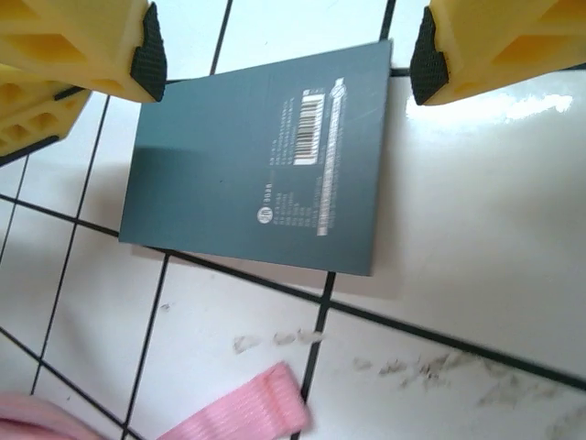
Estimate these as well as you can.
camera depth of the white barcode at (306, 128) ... 153 millimeters
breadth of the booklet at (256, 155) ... 90 millimeters
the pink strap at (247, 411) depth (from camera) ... 159 millimeters
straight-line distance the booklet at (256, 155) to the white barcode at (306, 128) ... 27 millimeters
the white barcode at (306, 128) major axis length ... 31 millimeters
